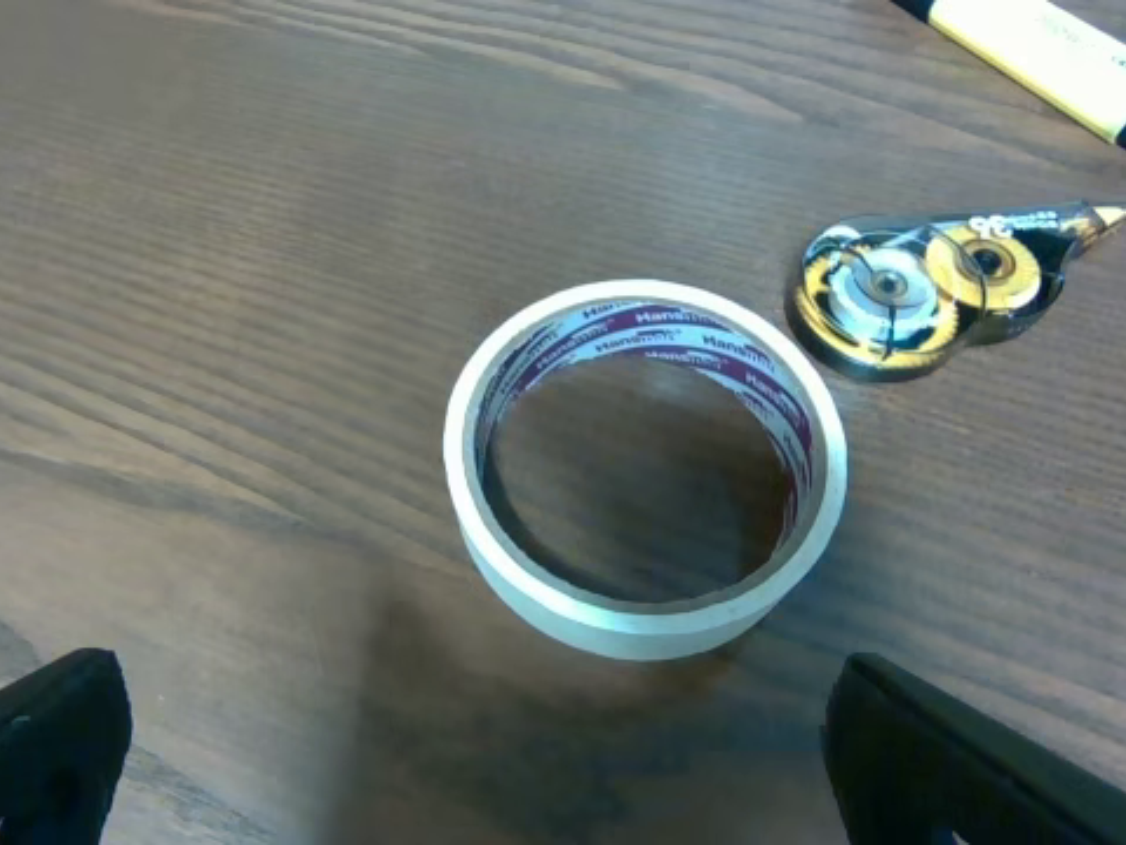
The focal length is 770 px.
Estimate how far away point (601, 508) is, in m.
0.19
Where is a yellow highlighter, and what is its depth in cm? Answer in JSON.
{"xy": [1108, 85], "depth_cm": 23.0}
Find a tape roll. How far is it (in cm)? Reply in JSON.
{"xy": [665, 320], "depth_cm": 19.6}
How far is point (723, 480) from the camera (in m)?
0.19
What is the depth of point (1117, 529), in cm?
17.8
